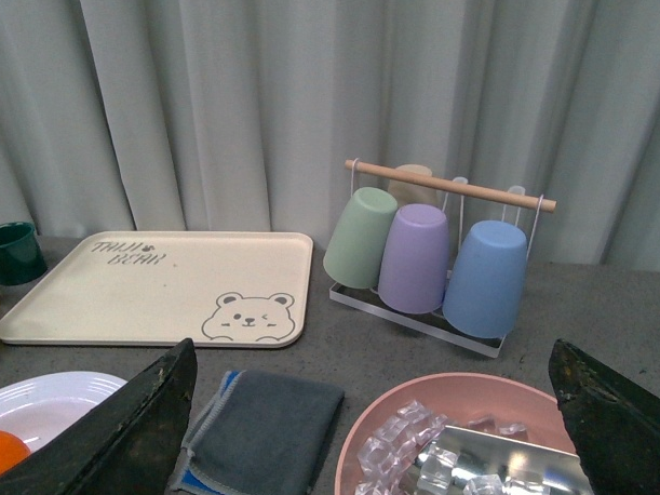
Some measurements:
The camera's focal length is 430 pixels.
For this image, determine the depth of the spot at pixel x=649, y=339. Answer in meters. 0.518 meters
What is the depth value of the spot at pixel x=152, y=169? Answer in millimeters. 650 millimeters
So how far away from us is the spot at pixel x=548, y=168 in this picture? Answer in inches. 25.8 inches
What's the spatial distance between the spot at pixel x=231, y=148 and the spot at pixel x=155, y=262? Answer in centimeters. 21.3 centimeters
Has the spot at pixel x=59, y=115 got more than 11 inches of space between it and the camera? Yes
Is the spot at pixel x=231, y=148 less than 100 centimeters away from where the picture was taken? Yes
